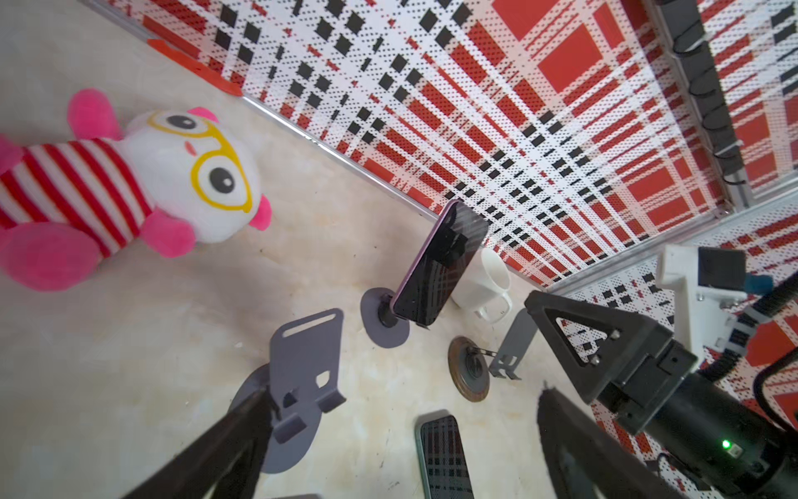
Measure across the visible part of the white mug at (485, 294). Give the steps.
Physical size ~ 10.2 cm
Edge pixels: (475, 312), (504, 262)
Size in the image = sqrt((504 - 475)**2 + (312 - 262)**2) = 58 px
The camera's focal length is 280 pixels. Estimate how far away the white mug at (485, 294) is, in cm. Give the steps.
Distance from the camera = focal length * physical size / size in the image = 280 * 10.2 / 58 = 49.2 cm
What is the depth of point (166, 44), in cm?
40.2
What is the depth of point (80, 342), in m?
0.206
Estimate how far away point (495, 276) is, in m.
0.532
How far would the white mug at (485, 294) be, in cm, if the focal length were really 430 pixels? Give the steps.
Distance from the camera = focal length * physical size / size in the image = 430 * 10.2 / 58 = 75.6 cm
